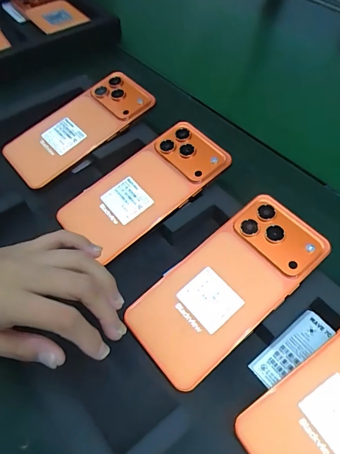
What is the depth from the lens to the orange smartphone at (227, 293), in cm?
26.6
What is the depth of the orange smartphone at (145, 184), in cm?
32.1
